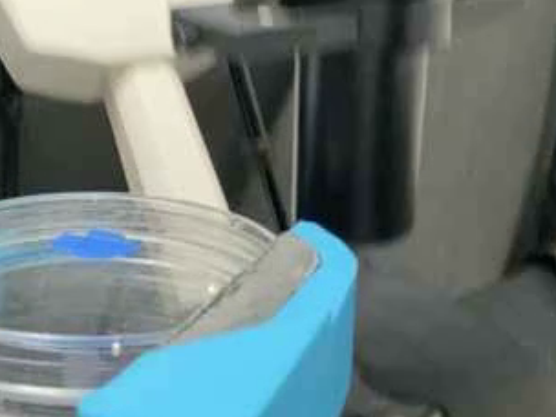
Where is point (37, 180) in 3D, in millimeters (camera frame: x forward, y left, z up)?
(783, 230, 28)

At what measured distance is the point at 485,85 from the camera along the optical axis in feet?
3.432

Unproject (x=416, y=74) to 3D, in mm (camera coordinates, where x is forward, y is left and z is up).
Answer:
(268, -47, 46)

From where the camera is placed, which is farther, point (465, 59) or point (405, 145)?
point (465, 59)

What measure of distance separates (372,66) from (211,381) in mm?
194

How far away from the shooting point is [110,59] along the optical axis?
1.293 ft

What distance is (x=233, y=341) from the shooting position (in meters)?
0.092

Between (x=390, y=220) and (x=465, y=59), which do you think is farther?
(x=465, y=59)

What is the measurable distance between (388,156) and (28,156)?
0.564m

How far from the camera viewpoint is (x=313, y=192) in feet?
0.957

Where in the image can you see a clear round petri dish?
(8,363)

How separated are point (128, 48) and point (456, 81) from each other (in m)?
0.698

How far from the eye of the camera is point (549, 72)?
109.4 cm

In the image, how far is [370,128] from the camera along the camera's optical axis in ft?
0.895

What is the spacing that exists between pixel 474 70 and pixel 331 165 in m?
0.797

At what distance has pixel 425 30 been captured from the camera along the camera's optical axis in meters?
0.257

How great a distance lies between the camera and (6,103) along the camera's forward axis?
71.6 centimetres
